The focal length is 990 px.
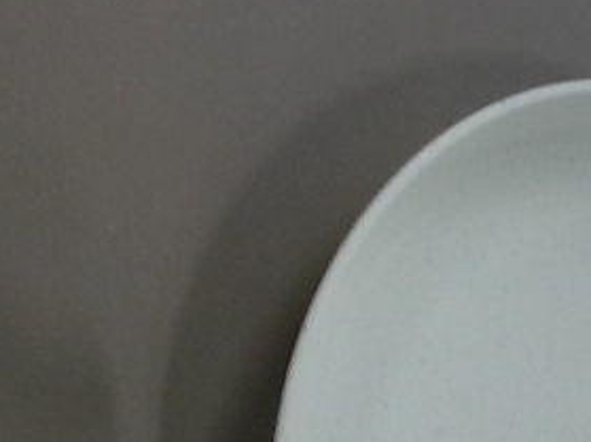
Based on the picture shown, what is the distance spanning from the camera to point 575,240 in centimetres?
24.8

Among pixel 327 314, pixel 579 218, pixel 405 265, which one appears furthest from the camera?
pixel 579 218

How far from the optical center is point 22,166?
20.2 cm

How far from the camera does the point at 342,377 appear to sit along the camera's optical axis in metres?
0.210

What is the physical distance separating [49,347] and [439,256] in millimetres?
88

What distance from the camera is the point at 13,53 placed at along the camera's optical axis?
0.202 meters

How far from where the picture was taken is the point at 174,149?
0.703 feet

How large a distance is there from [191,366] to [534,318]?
0.279 feet

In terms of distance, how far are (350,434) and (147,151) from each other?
2.93 inches

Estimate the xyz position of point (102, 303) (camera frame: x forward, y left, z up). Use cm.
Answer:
(20.6, 4.0, -1.7)

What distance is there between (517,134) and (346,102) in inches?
1.58

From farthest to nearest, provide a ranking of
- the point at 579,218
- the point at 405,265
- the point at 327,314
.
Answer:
the point at 579,218 → the point at 405,265 → the point at 327,314

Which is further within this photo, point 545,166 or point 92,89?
point 545,166

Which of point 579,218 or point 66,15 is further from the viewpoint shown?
point 579,218

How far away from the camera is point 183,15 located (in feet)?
0.712

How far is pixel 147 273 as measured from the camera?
0.210 metres

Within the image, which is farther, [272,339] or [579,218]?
[579,218]

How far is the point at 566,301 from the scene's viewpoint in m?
0.246

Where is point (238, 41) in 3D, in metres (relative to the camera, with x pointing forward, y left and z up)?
(0.222, 0.013, 0.041)

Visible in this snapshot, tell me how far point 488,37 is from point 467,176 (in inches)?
1.74

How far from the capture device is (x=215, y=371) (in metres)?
0.213

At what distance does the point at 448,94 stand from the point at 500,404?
0.075 m

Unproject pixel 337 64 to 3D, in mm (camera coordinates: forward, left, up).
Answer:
(231, -10, 37)
